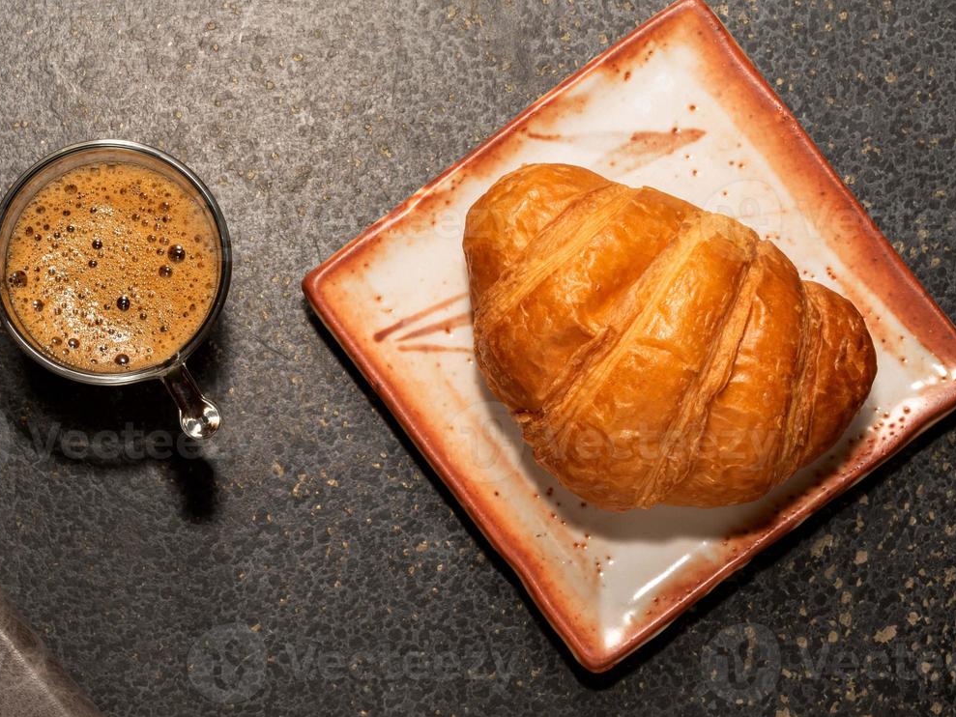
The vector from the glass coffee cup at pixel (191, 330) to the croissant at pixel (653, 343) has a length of 4.8 inches.
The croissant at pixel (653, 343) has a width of 3.1 inches.
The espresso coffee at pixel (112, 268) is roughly 2.3 inches across.
